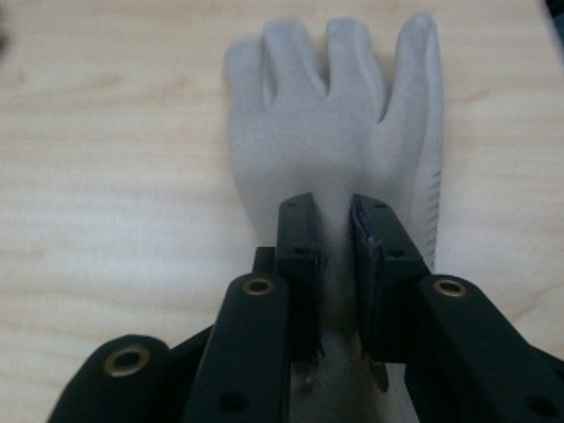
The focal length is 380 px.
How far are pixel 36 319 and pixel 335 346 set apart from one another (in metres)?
0.108

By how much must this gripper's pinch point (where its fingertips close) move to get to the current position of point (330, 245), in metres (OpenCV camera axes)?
(0.003, 0.004, 0.005)

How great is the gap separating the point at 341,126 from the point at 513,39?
0.124 meters

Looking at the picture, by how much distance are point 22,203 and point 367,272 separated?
14.9cm

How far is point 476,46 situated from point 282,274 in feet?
0.616

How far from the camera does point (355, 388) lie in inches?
3.74

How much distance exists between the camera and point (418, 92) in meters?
0.166

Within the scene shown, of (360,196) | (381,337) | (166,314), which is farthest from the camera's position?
(166,314)

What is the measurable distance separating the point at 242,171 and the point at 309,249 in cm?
7.5

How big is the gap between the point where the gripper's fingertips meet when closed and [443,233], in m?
0.057

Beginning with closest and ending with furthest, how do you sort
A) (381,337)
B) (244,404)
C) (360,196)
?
(244,404) < (381,337) < (360,196)

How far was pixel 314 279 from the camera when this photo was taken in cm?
7.8

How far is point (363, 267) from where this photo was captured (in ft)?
0.290

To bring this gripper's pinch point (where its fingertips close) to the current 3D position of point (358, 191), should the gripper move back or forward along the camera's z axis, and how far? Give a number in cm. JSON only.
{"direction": "forward", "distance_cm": 2.4}

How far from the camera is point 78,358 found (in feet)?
0.426

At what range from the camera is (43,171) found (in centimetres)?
16.9

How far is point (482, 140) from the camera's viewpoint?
16.9cm

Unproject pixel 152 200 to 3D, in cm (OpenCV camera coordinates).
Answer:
(-5.3, -0.5, 16.0)

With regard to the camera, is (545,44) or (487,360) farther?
(545,44)

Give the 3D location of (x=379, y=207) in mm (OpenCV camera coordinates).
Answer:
(27, -1, 104)

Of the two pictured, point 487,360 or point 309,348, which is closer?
point 487,360

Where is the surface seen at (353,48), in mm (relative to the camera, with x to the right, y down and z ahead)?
(34, -77, 180)

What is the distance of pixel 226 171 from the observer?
166 mm

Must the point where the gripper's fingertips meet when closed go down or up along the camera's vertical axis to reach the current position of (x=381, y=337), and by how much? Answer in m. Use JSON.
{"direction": "down", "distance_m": 0.020}

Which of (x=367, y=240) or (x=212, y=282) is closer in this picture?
(x=367, y=240)

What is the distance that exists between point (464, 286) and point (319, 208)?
0.209 ft

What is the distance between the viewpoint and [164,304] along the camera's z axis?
13.8cm
